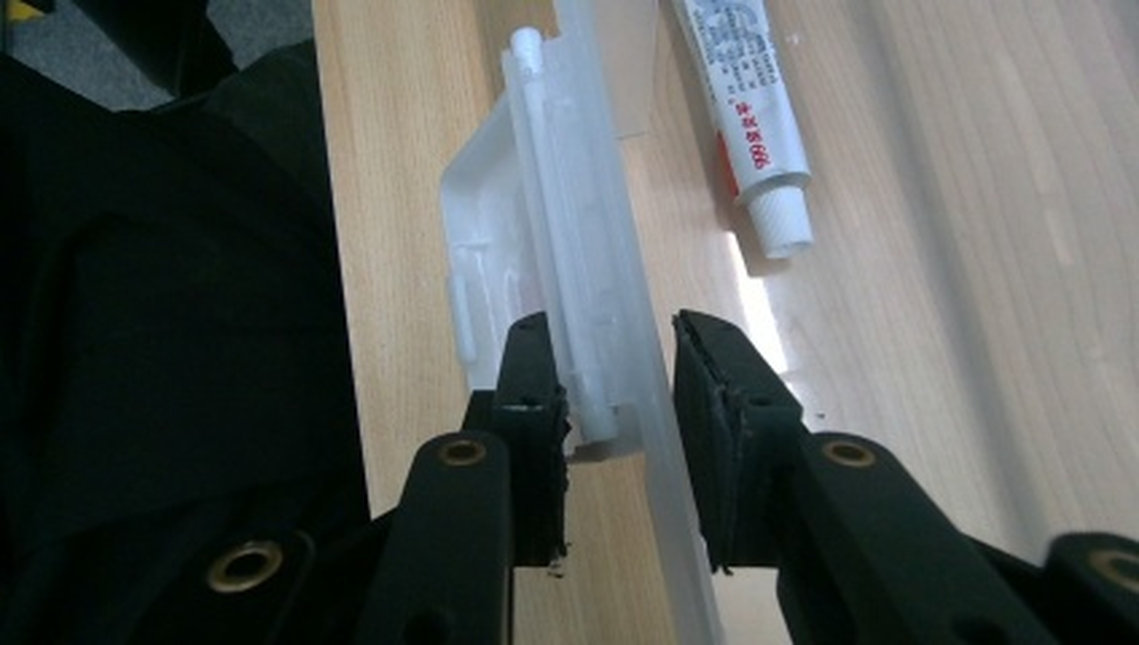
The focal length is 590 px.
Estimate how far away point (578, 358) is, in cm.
8.0
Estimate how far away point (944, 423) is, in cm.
16.3
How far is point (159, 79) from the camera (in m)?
0.42
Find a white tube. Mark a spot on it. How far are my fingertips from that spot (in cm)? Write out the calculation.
Where the fingertips would meet: at (614, 356), depth: about 11.2 cm
White tube: at (772, 194), depth: about 16.0 cm
Ahead = object depth - fingertip depth = 16.0 - 11.2 = 4.8 cm
Right of the fingertips: about 4.7 cm
Down from the fingertips: about -4.1 cm
Total distance = sqrt(ahead^2 + right^2 + down^2) = sqrt(4.8^2 + 4.7^2 + (-4.1)^2) = 7.9 cm
